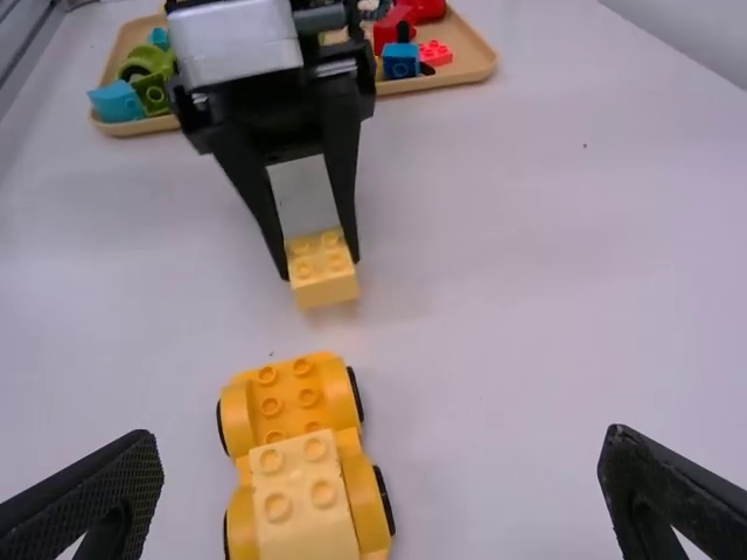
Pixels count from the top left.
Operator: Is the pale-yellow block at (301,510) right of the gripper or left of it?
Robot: left
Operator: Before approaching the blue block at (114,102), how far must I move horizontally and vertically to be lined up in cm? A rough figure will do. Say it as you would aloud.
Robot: left twenty-one centimetres / up five centimetres
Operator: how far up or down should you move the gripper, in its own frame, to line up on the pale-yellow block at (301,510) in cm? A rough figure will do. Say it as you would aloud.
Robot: down six centimetres
